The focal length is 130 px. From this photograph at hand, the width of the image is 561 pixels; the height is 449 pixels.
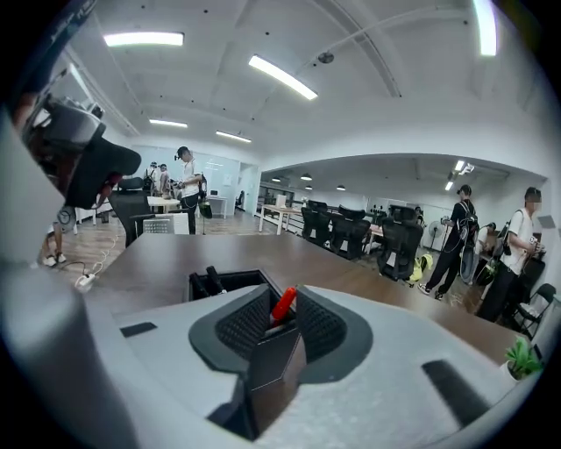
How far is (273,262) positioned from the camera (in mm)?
445

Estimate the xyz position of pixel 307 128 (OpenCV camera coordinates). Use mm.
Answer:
(802, -2867, 3557)

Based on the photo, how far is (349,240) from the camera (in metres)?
1.700

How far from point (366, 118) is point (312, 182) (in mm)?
3281

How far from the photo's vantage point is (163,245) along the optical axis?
0.390 m

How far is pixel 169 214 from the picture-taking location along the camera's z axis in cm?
92.9

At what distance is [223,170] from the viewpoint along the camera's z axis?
4.927 metres

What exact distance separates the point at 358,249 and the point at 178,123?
564.8 cm

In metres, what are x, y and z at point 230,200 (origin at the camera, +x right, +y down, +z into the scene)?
(-2.161, -0.896, 5.367)

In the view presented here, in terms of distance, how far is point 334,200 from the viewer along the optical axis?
561.8cm

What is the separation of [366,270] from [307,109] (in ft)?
13.809

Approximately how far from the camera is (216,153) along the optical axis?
4588mm

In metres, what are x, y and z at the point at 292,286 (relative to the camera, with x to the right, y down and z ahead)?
(0.029, 0.171, 0.328)

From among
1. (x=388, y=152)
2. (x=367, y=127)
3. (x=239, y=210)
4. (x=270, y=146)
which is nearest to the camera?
(x=388, y=152)

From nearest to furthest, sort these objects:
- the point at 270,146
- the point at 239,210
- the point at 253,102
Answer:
the point at 253,102 → the point at 270,146 → the point at 239,210

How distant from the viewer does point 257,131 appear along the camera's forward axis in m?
4.758

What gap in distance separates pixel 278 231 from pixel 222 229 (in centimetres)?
160.6

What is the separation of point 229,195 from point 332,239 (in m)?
4.700

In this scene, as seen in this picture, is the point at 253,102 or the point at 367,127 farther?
the point at 253,102

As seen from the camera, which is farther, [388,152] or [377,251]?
[377,251]

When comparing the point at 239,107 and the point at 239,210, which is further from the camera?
the point at 239,210

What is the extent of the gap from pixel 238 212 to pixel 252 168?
2.097 metres

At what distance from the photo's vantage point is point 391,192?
12.456 feet
